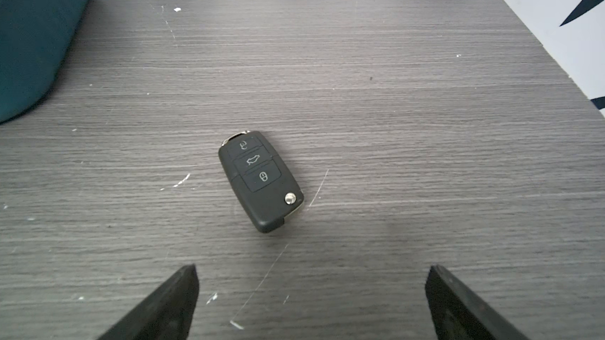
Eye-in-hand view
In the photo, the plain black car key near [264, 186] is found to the left of the gripper.
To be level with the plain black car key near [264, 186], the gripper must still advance 0.057 m.
